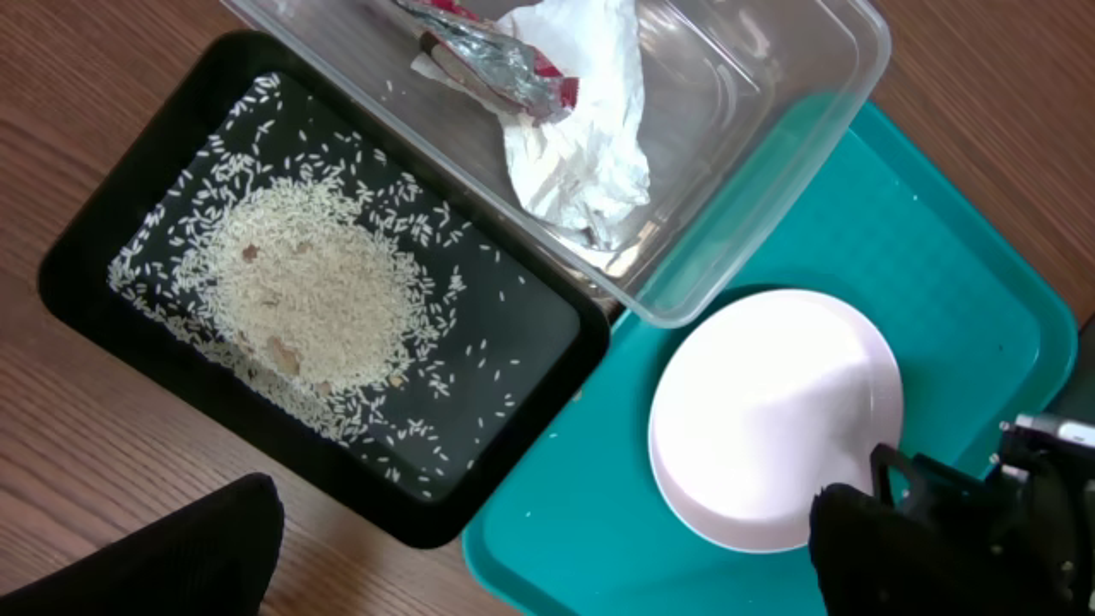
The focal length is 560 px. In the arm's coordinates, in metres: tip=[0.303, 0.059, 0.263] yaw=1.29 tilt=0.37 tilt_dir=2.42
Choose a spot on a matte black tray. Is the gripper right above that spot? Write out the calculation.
Matte black tray: at (522, 325)
Going straight down, the gripper lands at: (480, 309)
Gap right in the picture ≈ 0.027 m
Gap up in the picture ≈ -0.011 m
Picture right, in the arm's axes = (cos(yaw), sin(yaw)) = (cos(1.29), sin(1.29)) = (0.277, 0.961)
Picture up, in the arm's axes = (-sin(yaw), cos(yaw)) = (-0.961, 0.277)
Move = gap right · picture right + gap up · picture up = 0.027 · (0.277, 0.961) + (-0.011) · (-0.961, 0.277) = (0.018, 0.023) m
Goal = tip + move = (0.303, 0.059) + (0.018, 0.023) = (0.321, 0.082) m
Distance to move = √(0.018² + 0.023²) = 0.029 m
Lined up (within 0.02 m)? 0.029 ≥ 0.02, so no
